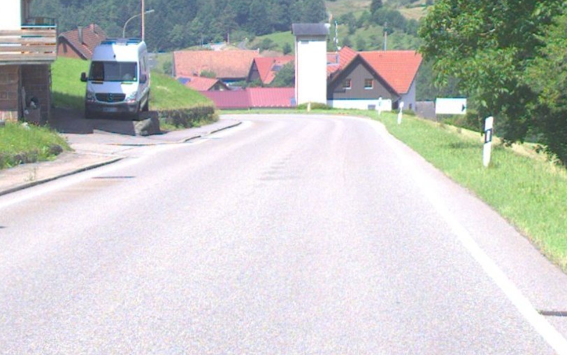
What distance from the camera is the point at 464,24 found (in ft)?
188

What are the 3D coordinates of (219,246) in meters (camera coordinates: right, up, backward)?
(-0.63, -0.68, -23.68)

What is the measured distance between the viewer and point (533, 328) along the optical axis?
15.9 metres

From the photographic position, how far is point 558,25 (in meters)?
57.4

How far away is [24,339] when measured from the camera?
49.4 ft

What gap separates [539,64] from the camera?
205 ft

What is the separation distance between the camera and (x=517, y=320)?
1654 cm

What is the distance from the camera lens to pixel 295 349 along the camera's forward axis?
14.5 metres

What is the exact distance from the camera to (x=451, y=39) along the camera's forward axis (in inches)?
2260

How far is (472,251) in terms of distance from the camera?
23.2 m
